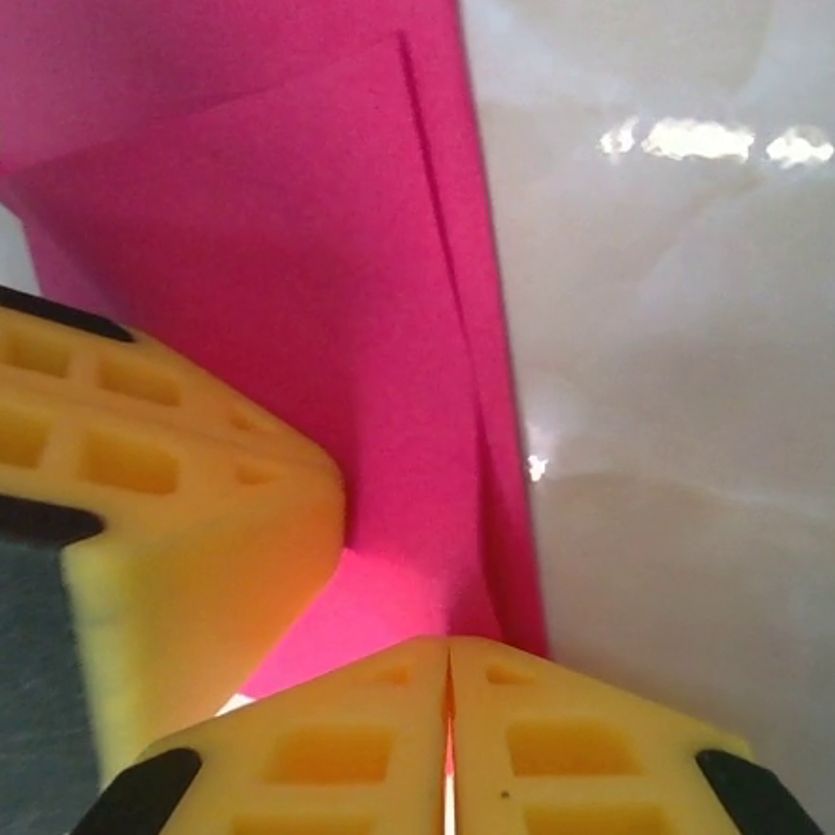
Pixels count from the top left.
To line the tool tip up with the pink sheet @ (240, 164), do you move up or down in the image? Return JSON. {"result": "up"}
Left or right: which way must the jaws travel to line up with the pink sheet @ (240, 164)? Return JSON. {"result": "left"}
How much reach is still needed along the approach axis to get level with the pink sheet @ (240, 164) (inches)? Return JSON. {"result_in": 0.9}
